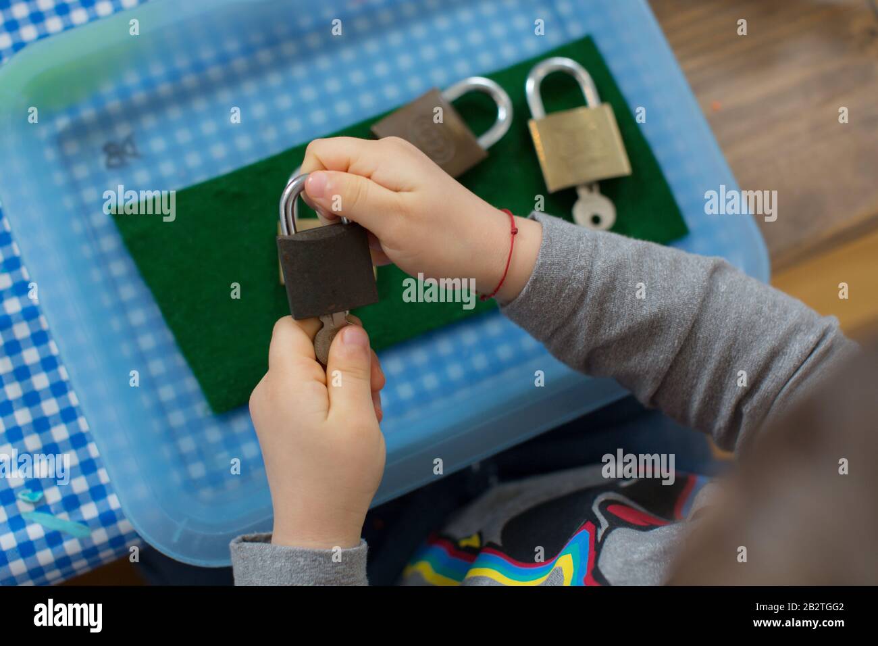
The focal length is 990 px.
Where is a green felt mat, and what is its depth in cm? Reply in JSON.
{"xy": [251, 222], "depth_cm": 63.8}
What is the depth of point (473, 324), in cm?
66.1
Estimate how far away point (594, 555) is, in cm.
51.6
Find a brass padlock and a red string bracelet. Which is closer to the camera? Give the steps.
Brass padlock: pixel (450, 128), depth: about 64.0 cm
Red string bracelet: pixel (508, 259), depth: about 53.3 cm
Comparison: 53.3 < 64.0
Answer: red string bracelet
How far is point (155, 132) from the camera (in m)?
0.66
